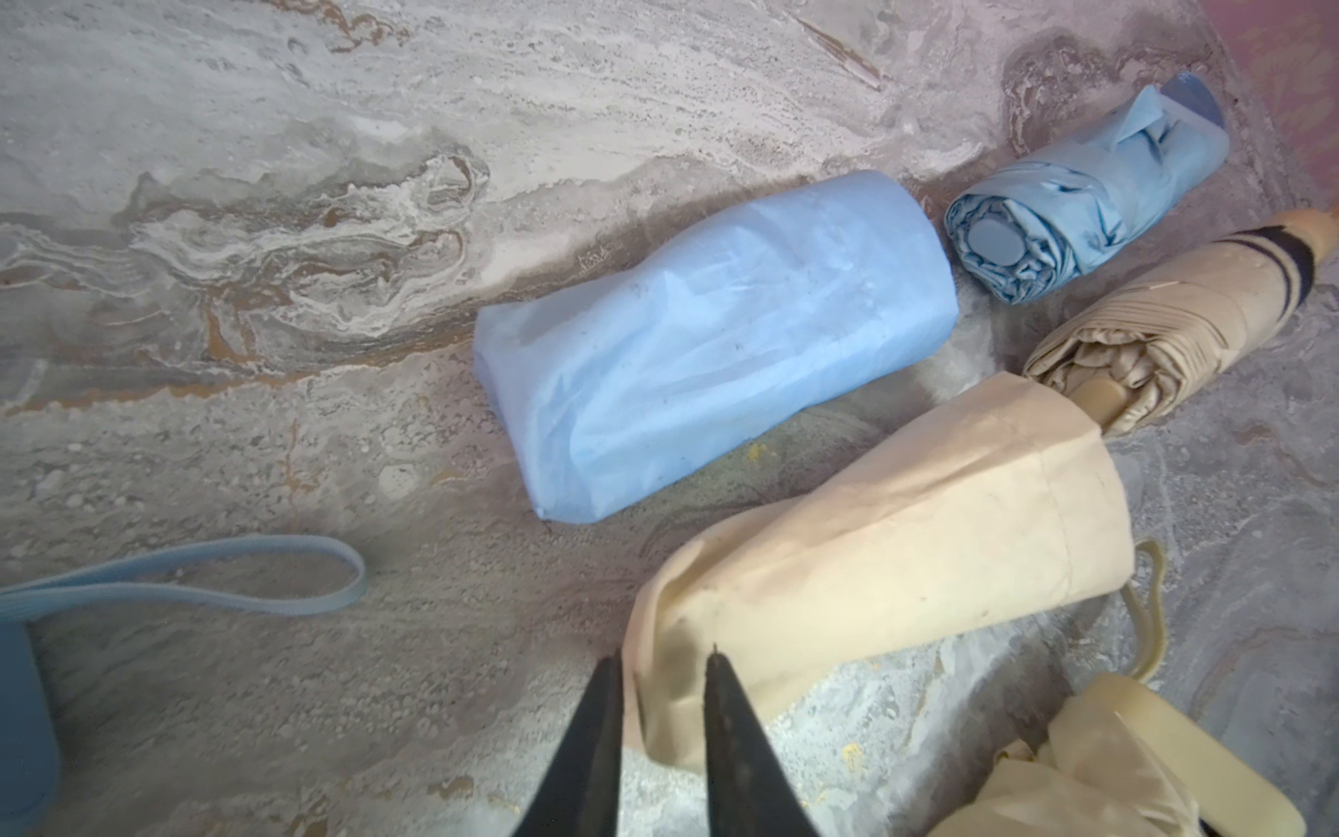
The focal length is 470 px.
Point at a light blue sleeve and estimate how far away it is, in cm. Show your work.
Location: (797, 294)
Opposite edges: (677, 236), (762, 431)
Apparent size = sqrt((762 - 677)^2 + (431 - 236)^2) = 213 px
Real size ≈ 6.0 cm
Depth = focal length * real size / apparent size = 470 * 6.0 / 213 = 13.2 cm
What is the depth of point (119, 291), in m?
0.135
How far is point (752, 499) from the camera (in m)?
0.170
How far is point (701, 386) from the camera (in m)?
0.127
